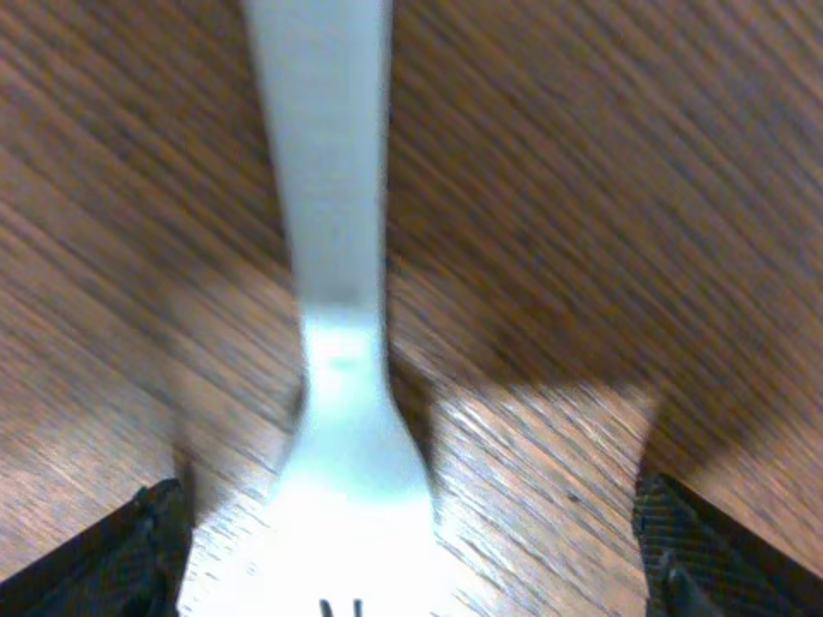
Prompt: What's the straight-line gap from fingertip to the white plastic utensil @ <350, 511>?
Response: roughly 8 mm

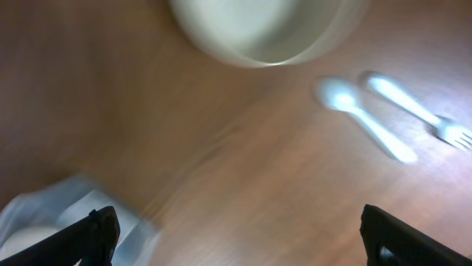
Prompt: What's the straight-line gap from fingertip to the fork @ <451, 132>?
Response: roughly 334 mm

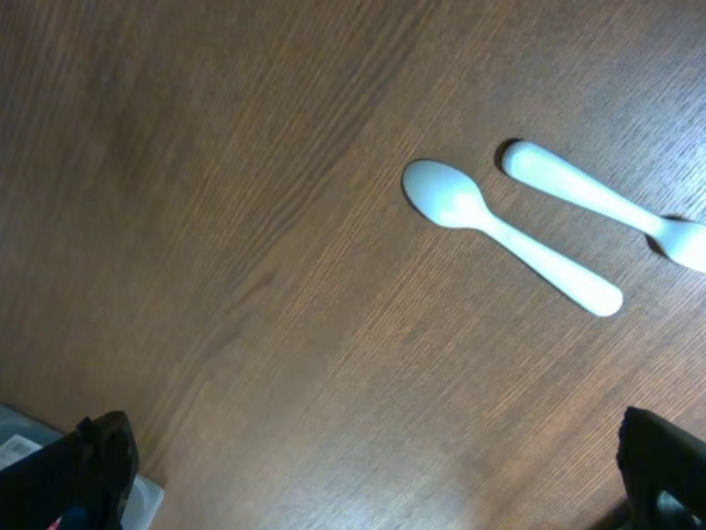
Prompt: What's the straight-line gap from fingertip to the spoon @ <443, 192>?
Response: roughly 208 mm

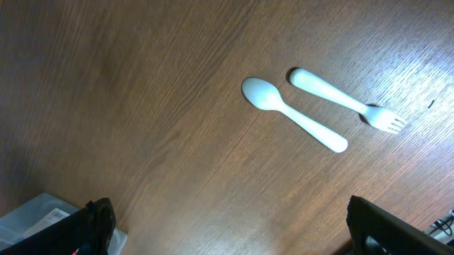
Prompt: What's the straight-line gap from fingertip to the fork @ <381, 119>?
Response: roughly 269 mm

